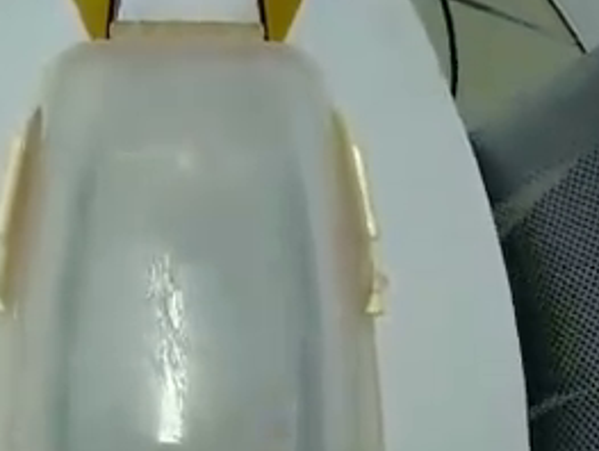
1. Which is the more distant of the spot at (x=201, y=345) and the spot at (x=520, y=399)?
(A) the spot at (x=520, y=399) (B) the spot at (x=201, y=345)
A
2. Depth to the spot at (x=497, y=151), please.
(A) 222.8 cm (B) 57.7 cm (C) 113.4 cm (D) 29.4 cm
D
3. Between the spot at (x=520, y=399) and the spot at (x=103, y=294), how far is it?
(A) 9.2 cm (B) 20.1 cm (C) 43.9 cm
B
